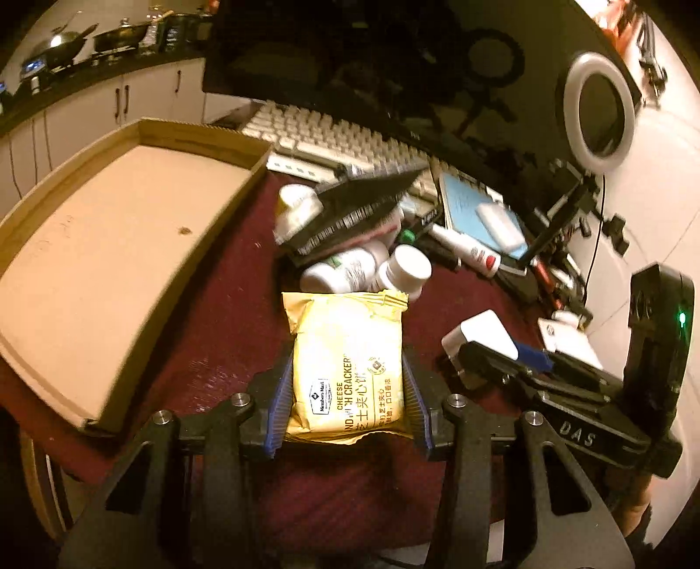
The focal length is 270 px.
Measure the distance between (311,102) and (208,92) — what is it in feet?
0.567

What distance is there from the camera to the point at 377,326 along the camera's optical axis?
0.116 meters

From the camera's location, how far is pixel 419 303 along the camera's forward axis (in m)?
0.237

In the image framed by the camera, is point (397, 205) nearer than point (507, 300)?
Yes

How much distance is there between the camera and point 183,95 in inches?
38.77

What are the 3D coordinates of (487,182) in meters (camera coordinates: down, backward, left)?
(-0.200, -0.440, -0.270)

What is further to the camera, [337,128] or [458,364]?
[337,128]

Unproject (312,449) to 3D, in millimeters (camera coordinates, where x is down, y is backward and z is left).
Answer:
(91, -130, 19)

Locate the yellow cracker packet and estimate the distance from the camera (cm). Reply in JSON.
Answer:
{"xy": [348, 368], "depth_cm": 10.4}

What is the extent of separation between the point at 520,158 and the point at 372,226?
408 mm

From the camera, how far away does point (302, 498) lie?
10.9 cm

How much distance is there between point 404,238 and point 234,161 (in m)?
0.207

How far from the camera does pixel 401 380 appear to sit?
4.07 inches

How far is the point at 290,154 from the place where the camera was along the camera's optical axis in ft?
0.991

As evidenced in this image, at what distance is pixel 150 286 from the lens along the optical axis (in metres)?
0.148

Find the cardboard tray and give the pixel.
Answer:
(57, 280)

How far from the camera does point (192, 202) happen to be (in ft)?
0.695

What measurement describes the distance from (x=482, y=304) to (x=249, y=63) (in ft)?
1.501

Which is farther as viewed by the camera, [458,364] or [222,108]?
[222,108]
